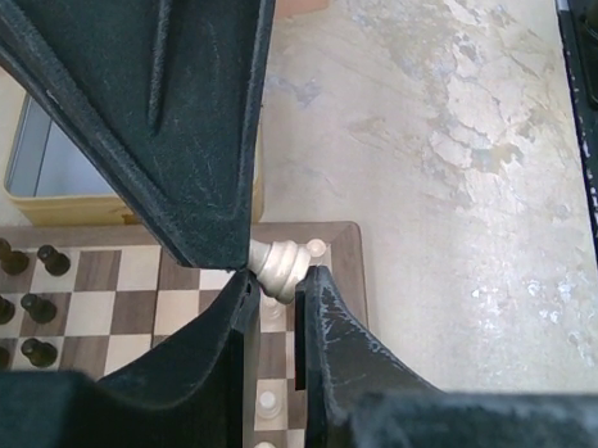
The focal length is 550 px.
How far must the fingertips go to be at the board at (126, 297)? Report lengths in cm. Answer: around 26.2 cm
